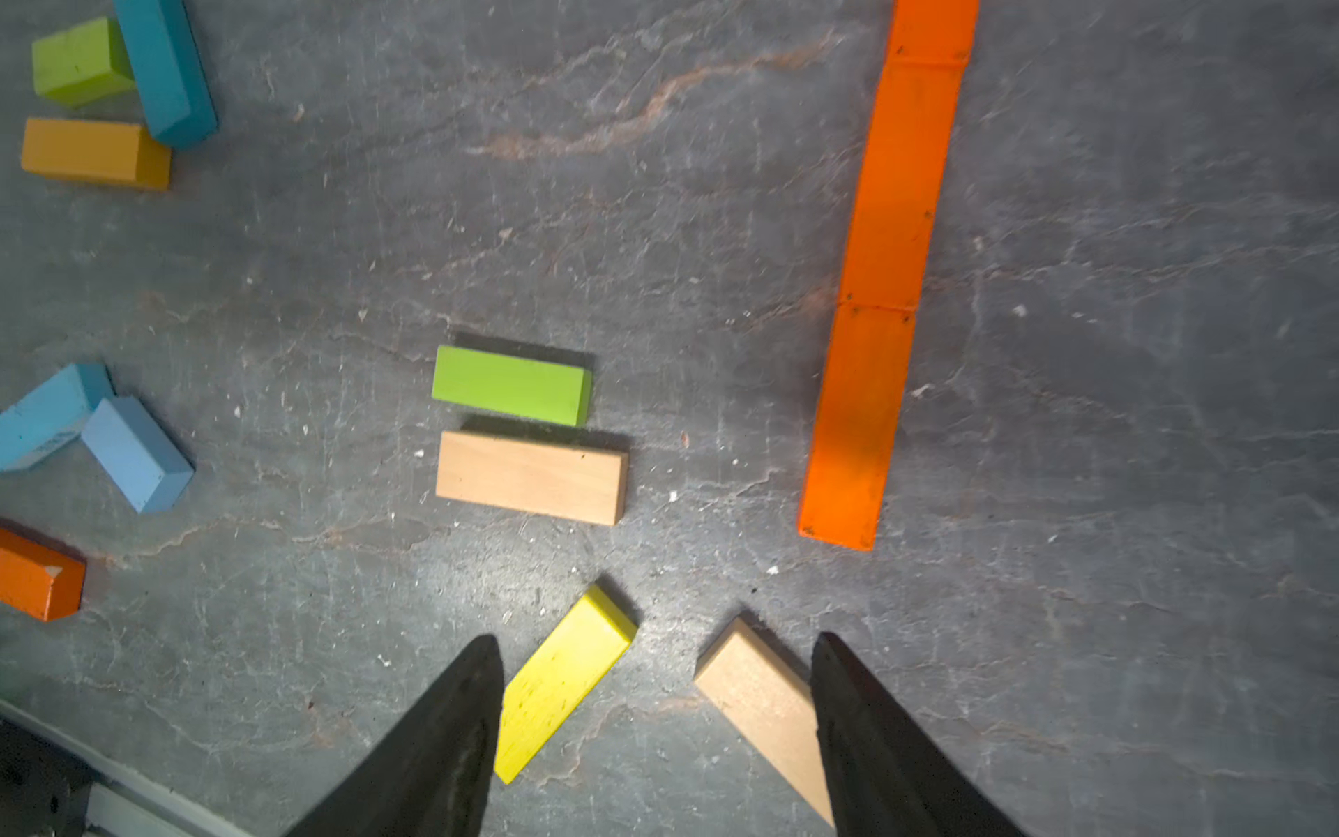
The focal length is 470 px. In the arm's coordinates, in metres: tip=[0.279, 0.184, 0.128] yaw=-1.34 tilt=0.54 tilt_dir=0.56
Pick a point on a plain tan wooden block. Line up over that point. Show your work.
Plain tan wooden block: at (499, 472)
Spot straight below the gripper: (712, 538)
Offset right in the image: about -0.099 m
Offset up in the image: about 0.026 m
Image right, in the arm's axes = (cos(yaw), sin(yaw)) = (cos(-1.34), sin(-1.34)) = (0.229, -0.973)
Image up, in the arm's axes = (-sin(yaw), cos(yaw)) = (0.973, 0.229)
Move = offset right * image right + offset up * image up = -0.099 * (0.229, -0.973) + 0.026 * (0.973, 0.229) = (0.003, 0.102) m
Target = tip + move = (0.279, 0.184) + (0.003, 0.102) = (0.282, 0.286) m
Distance to move = sqrt(0.003^2 + 0.102^2) = 0.102 m
Lined up already (within 0.02 m)? 0.102 >= 0.02, so no
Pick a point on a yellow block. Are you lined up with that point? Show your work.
Yellow block: at (593, 635)
Spot straight below the gripper: (712, 538)
Offset right in the image: about -0.053 m
Offset up in the image: about -0.040 m
Image right, in the arm's axes = (cos(yaw), sin(yaw)) = (cos(-1.34), sin(-1.34)) = (0.229, -0.973)
Image up, in the arm's axes = (-sin(yaw), cos(yaw)) = (0.973, 0.229)
Move = offset right * image right + offset up * image up = -0.053 * (0.229, -0.973) + (-0.040) * (0.973, 0.229) = (-0.051, 0.042) m
Target = tip + move = (0.279, 0.184) + (-0.051, 0.042) = (0.228, 0.226) m
Distance to move = sqrt((-0.051)^2 + 0.042^2) = 0.066 m
Lined up (within 0.02 m)? 0.066 >= 0.02, so no
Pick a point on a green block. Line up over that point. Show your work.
Green block: at (537, 390)
Spot straight below the gripper: (712, 538)
Offset right in the image: about -0.081 m
Offset up in the image: about 0.062 m
Image right, in the arm's axes = (cos(yaw), sin(yaw)) = (cos(-1.34), sin(-1.34)) = (0.229, -0.973)
Image up, in the arm's axes = (-sin(yaw), cos(yaw)) = (0.973, 0.229)
Move = offset right * image right + offset up * image up = -0.081 * (0.229, -0.973) + 0.062 * (0.973, 0.229) = (0.042, 0.093) m
Target = tip + move = (0.279, 0.184) + (0.042, 0.093) = (0.321, 0.277) m
Distance to move = sqrt(0.042^2 + 0.093^2) = 0.102 m
Lined up already (within 0.02 m)? 0.102 >= 0.02, so no
